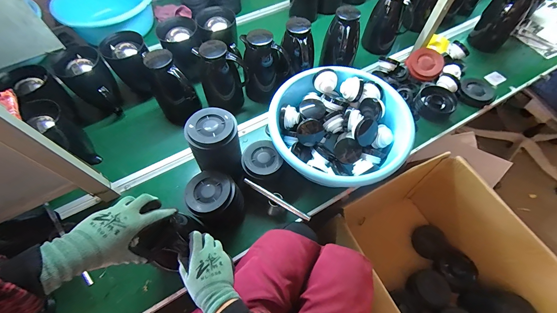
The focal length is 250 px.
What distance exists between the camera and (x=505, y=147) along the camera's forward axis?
1450mm

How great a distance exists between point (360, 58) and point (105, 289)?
1.030m

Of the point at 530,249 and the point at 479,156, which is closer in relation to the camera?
the point at 530,249

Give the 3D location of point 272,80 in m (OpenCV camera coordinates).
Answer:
(-0.019, -0.242, 0.804)

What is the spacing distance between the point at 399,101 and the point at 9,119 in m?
0.802

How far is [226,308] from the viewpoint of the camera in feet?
1.312

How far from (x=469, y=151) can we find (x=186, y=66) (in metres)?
1.210

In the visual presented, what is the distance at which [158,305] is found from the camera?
563mm

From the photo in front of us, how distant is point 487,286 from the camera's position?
85.2cm

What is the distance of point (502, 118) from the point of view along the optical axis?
143.2cm

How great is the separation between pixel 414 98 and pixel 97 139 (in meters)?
0.966

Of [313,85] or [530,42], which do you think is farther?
[530,42]

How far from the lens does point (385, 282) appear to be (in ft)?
3.187

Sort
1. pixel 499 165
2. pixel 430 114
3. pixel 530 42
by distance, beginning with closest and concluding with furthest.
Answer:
pixel 430 114
pixel 530 42
pixel 499 165

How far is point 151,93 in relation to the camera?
28.88 inches

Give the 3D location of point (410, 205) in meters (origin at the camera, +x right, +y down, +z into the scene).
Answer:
(0.543, 0.204, 1.040)

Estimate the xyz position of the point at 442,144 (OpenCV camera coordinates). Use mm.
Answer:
(734, -56, 1127)

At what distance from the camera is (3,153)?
0.412m

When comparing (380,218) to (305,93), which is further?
(380,218)

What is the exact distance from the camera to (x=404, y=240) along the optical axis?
40.18 inches

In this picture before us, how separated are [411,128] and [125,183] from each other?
76.6 cm

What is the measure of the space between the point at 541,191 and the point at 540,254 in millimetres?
1008

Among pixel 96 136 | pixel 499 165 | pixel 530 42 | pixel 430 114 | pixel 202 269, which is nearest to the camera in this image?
pixel 202 269
